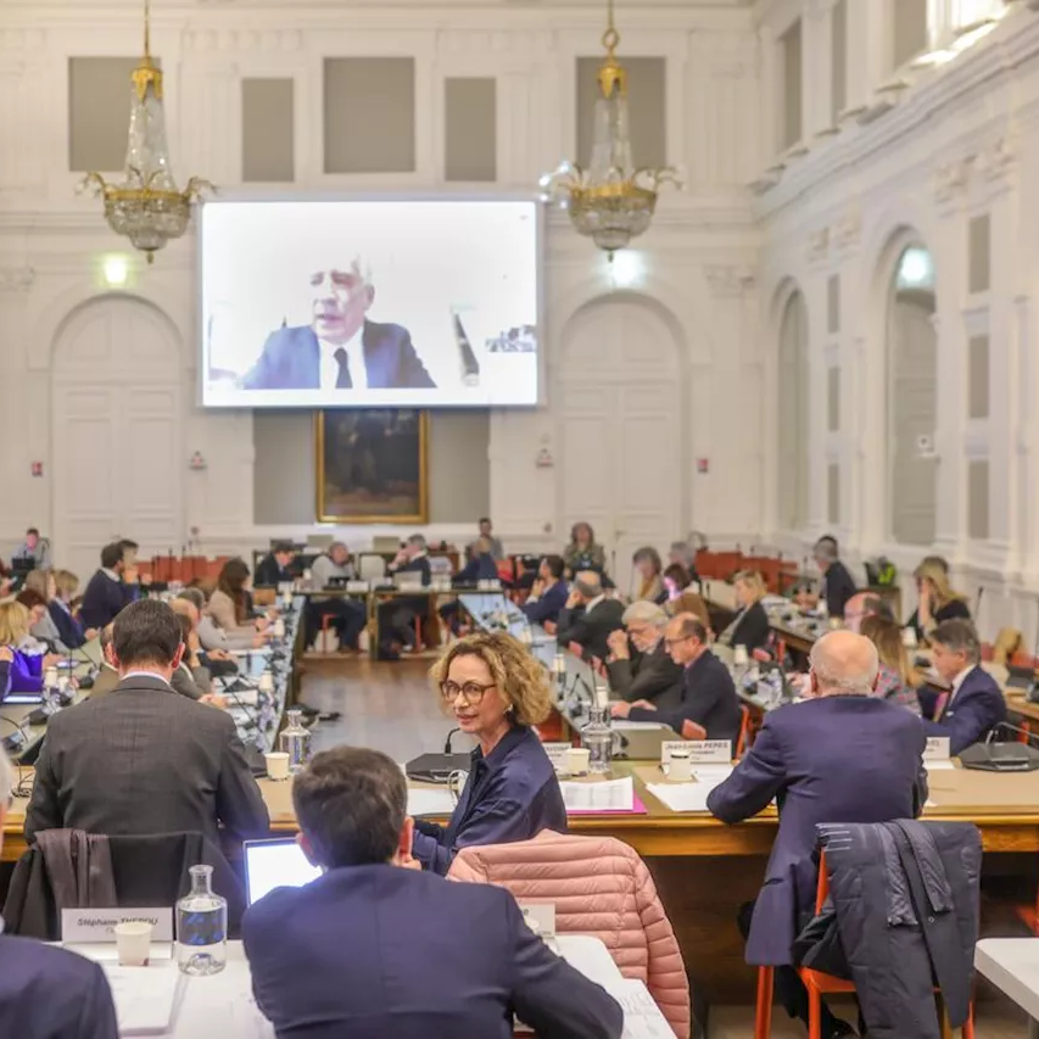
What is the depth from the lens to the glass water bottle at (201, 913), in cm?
330.9
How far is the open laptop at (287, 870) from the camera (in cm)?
354.7
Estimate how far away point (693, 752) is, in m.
5.730
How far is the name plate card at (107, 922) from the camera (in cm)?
351.6
